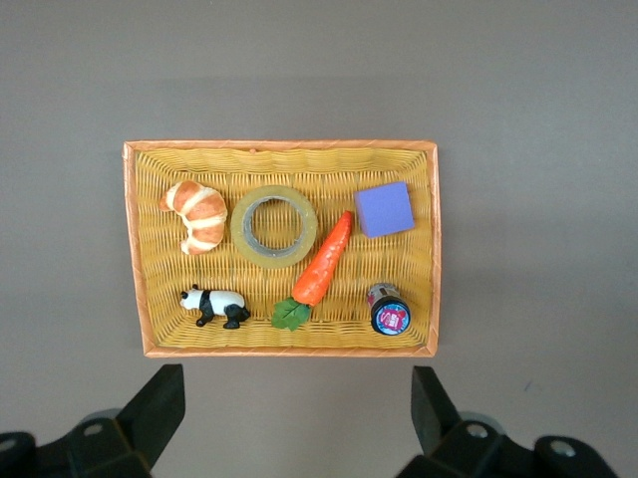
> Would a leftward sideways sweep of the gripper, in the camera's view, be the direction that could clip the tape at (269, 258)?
yes
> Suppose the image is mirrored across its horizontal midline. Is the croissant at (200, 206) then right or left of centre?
left
